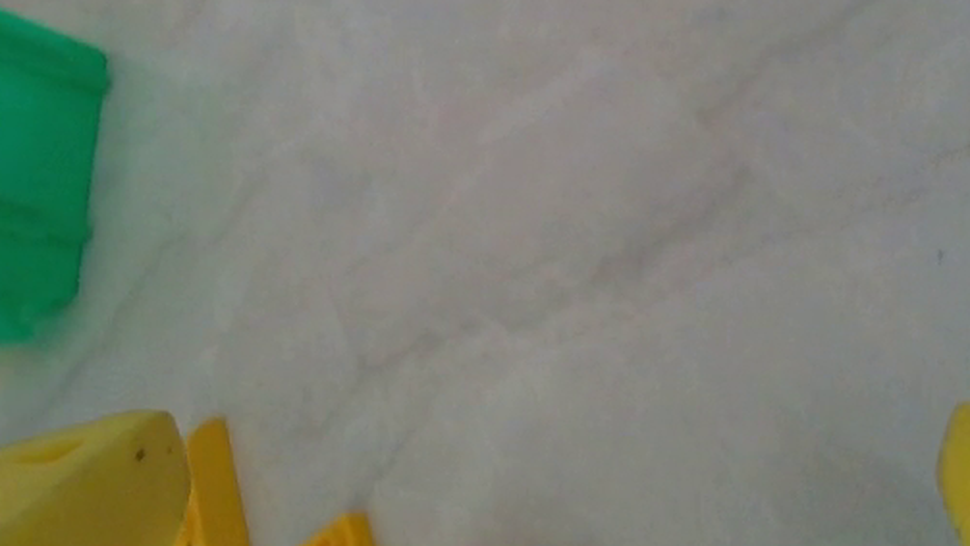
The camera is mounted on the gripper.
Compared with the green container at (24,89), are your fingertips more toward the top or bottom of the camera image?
Bottom.

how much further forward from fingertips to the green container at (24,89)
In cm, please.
Approximately 29.6 centimeters.

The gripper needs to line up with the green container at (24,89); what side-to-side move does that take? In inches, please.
Left: 10.8 inches.

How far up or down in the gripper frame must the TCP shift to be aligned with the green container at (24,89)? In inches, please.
Down: 2.6 inches.

